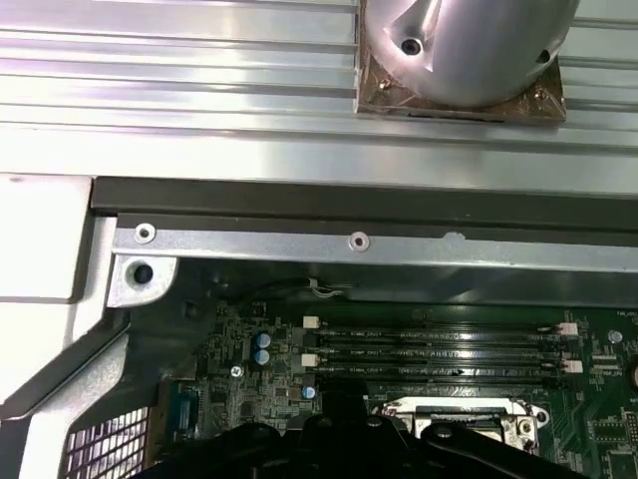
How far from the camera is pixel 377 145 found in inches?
11.46

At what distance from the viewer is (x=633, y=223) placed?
0.098 meters

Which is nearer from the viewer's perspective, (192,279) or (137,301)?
(137,301)

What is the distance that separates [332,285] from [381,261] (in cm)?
12.0

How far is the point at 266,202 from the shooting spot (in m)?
0.096

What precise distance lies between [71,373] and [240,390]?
0.141 meters

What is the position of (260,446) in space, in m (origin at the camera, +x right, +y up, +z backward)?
(-0.016, -0.055, -0.108)

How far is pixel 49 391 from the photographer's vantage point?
0.096 m

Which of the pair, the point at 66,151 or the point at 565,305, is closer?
the point at 565,305

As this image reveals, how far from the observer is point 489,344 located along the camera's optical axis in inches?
9.35

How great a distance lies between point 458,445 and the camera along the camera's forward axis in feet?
0.337

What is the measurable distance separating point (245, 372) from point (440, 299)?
0.407ft

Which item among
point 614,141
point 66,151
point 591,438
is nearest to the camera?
point 591,438

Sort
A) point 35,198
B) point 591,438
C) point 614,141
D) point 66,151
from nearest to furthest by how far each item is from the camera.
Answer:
point 35,198 < point 591,438 < point 66,151 < point 614,141

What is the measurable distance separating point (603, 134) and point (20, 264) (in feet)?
1.217

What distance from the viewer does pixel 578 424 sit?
0.753 ft

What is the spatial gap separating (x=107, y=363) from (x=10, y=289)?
0.093 feet

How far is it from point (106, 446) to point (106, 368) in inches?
2.90

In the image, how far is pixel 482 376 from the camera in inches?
9.16

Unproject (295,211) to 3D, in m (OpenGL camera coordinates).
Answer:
(-0.006, 0.008, -0.095)

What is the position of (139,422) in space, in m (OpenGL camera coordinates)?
(-0.082, -0.081, -0.179)

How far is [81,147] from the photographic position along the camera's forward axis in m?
0.272

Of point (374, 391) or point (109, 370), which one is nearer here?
point (109, 370)
